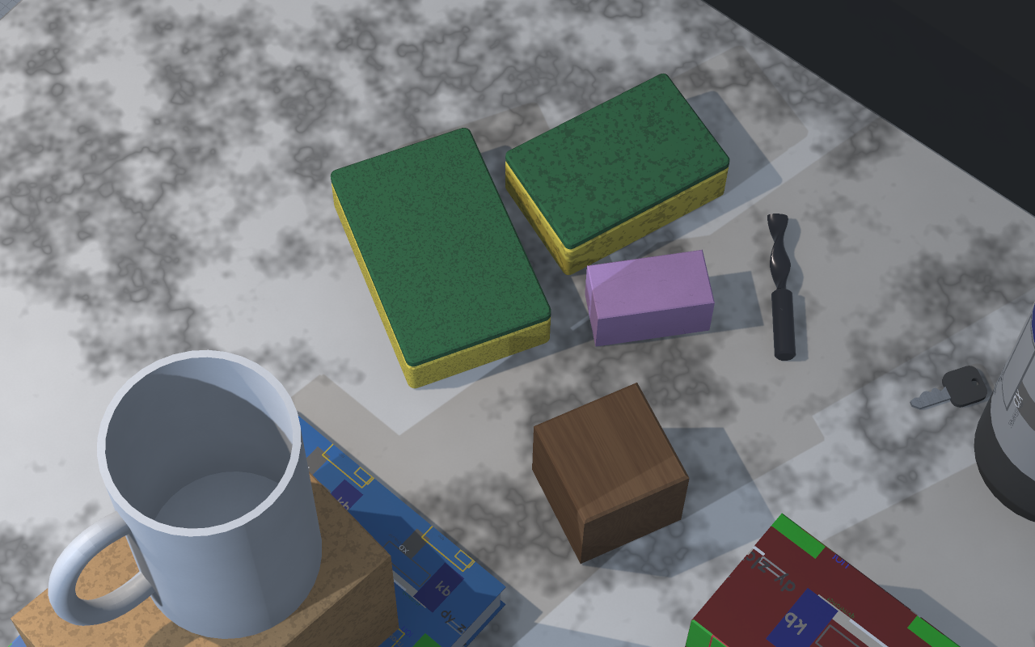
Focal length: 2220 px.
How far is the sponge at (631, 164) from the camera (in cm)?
109.3
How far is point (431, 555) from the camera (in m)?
1.003
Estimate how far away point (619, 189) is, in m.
1.080
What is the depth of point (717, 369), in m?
1.074
